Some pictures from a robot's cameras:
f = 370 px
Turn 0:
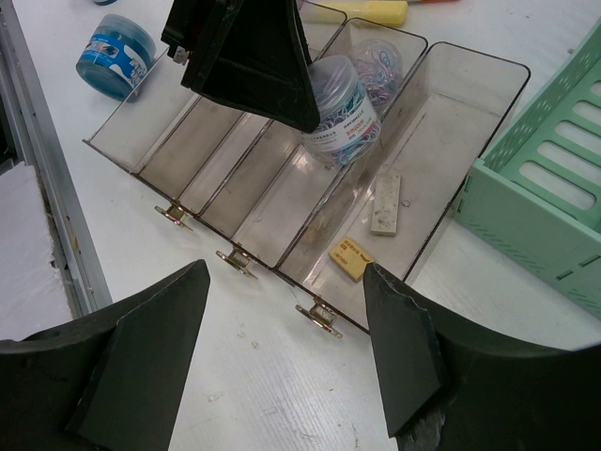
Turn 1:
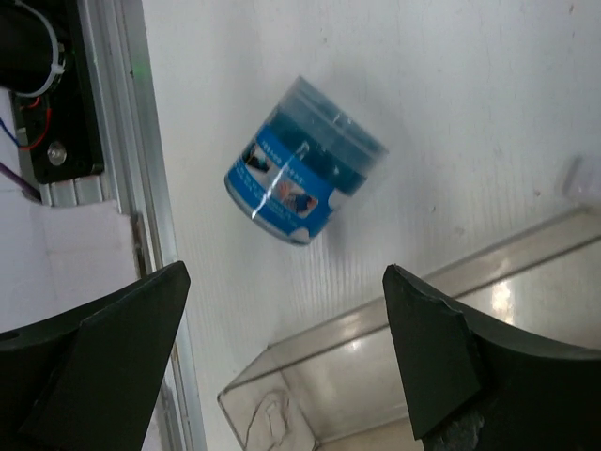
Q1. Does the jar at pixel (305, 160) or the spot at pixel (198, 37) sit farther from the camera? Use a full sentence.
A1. In this photo, of the jar at pixel (305, 160) and the spot at pixel (198, 37), the more distant one is the spot at pixel (198, 37).

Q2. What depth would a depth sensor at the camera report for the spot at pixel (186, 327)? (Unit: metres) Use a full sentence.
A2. The camera sees the spot at pixel (186, 327) at a depth of 0.297 m.

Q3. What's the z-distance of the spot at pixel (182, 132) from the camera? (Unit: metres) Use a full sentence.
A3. From the lens, the spot at pixel (182, 132) is about 0.271 m away.

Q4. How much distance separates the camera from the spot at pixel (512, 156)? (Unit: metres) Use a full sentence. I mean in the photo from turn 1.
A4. The range from the camera to the spot at pixel (512, 156) is 0.202 m.

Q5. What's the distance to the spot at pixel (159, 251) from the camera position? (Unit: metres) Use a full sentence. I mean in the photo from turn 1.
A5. Looking through the camera, the spot at pixel (159, 251) is about 0.300 m away.

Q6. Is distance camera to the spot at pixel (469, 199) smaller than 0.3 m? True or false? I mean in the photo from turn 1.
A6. true

